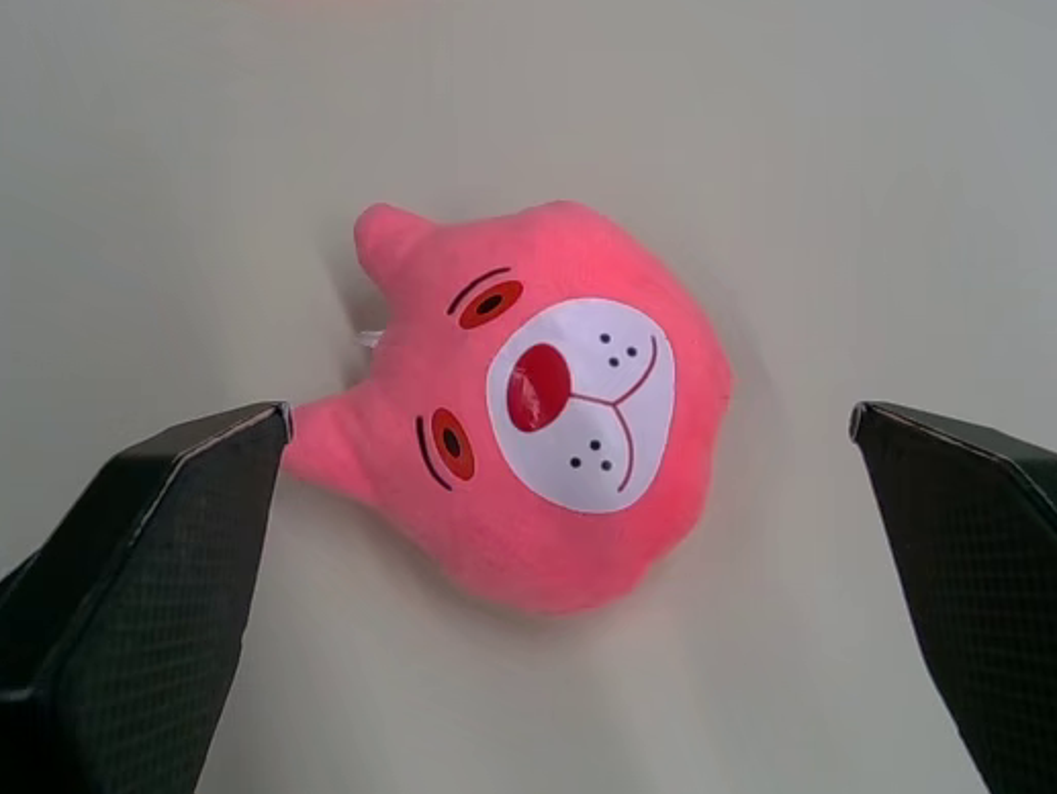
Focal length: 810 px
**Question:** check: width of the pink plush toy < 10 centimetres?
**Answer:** yes

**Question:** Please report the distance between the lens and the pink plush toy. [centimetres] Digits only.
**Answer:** 17.9

